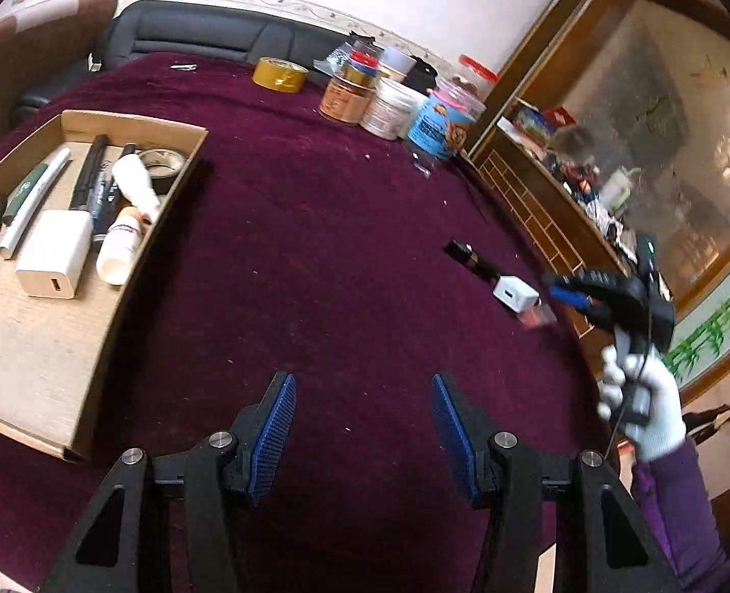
So how far is the surface at (x=223, y=52) from the surface at (x=409, y=456)? No need to be exact.
1586 mm
camera to the surface at (x=153, y=227) distance pls
No need to be exact.
165 mm
Based on this photo, what's the distance between the surface at (x=153, y=227) and the surface at (x=213, y=291)? No need to be exact.
61 mm
Camera-to-surface at (x=391, y=562) range? No need to be exact.
136 mm
Looking at this photo, would you say the surface at (x=213, y=291) is nearer to the camera than the surface at (x=210, y=125)?
yes
What's the depth to the surface at (x=223, y=52)? No need to be exact.
978 mm
Can you estimate how far the surface at (x=391, y=562) is from the surface at (x=190, y=431)? No need to be exact.
140 mm
